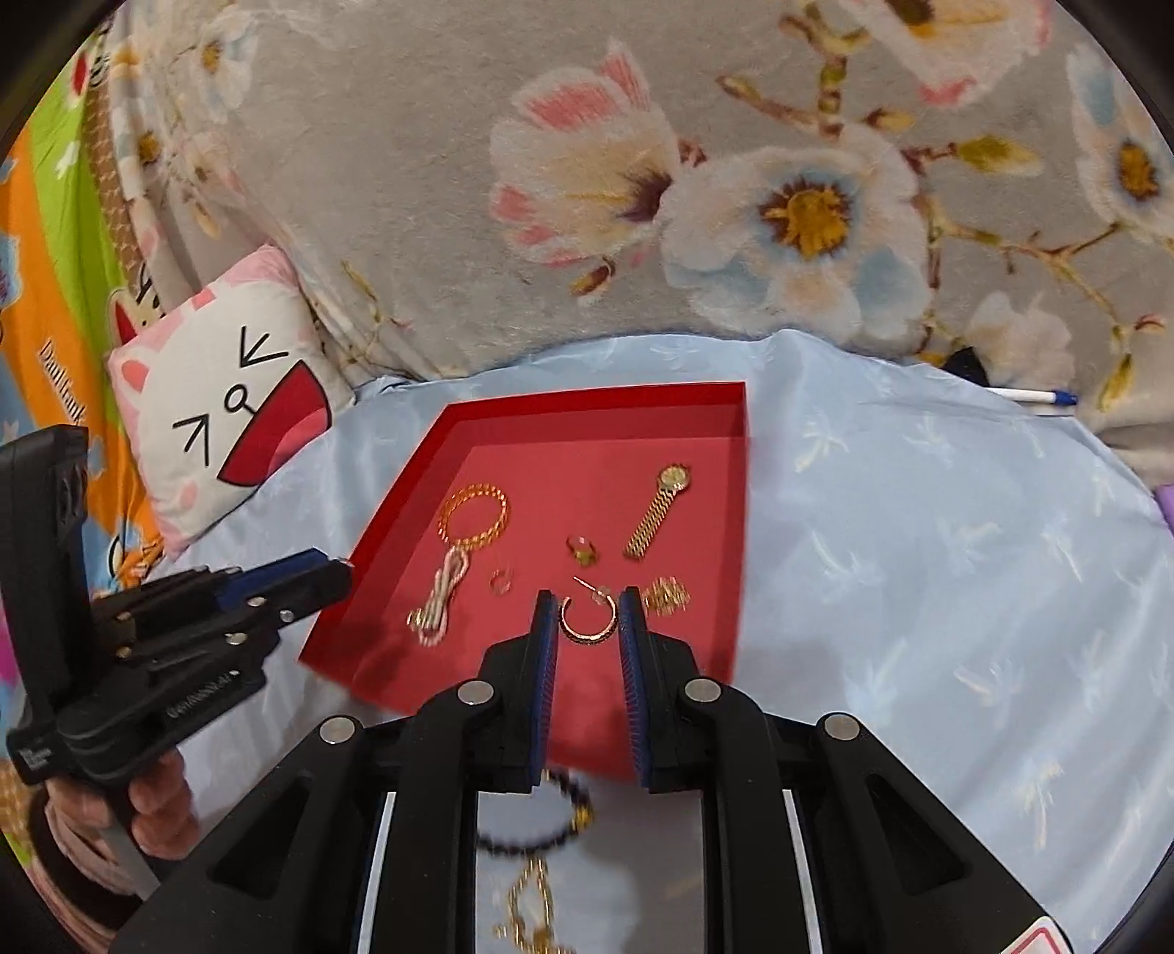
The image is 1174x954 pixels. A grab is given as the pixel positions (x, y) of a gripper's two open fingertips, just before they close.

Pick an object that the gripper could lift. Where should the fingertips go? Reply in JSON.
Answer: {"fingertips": [[421, 583], [481, 593]]}

